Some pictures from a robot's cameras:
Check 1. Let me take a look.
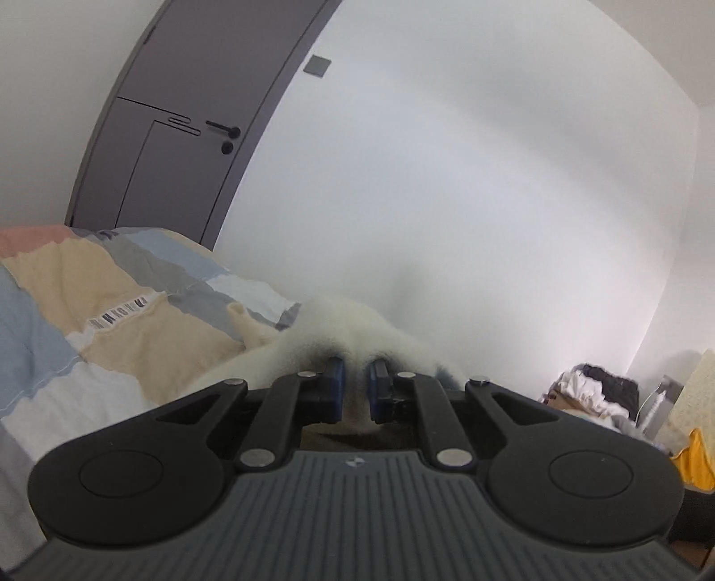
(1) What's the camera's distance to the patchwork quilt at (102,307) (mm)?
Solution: roughly 387 millimeters
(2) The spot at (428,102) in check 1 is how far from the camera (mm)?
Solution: roughly 1160 millimeters
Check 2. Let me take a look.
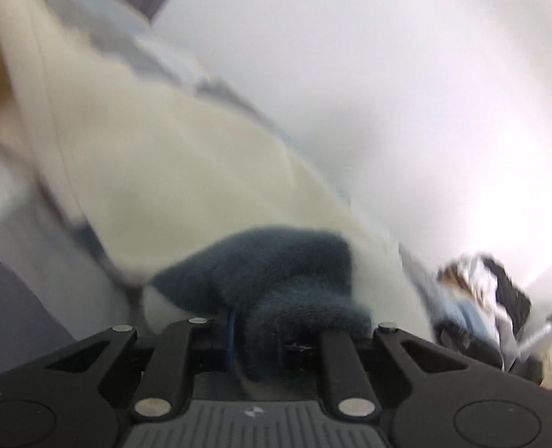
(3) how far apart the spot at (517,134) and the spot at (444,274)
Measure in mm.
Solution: roughly 714 millimeters
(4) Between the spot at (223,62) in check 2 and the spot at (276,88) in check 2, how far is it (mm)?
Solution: roughly 219 millimeters
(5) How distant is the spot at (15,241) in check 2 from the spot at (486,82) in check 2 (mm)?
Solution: roughly 1469 millimeters
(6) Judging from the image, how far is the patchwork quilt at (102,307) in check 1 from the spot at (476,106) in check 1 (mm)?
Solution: roughly 1356 millimeters
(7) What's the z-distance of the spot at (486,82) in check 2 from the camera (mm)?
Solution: roughly 1101 millimeters
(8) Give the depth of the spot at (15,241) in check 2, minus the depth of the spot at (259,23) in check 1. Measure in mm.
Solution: -898 millimeters
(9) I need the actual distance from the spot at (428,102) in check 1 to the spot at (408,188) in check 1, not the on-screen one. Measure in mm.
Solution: roughly 362 millimeters
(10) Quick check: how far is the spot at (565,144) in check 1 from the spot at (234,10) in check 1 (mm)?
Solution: roughly 1583 millimeters
